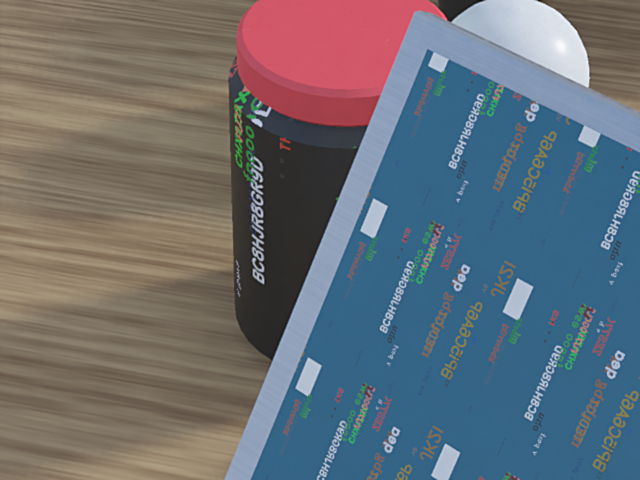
> nearer the camera? point [457, 352] or point [567, 35]
Tell me briefly.
Pretty sure it's point [457, 352].
> Say the depth of point [469, 377]. Use millimetres. Tell me briefly.
It's 506 millimetres away.
> Point [509, 270] is how far from the camera, in millimetres? Tell me briefly.
It's about 499 millimetres away.
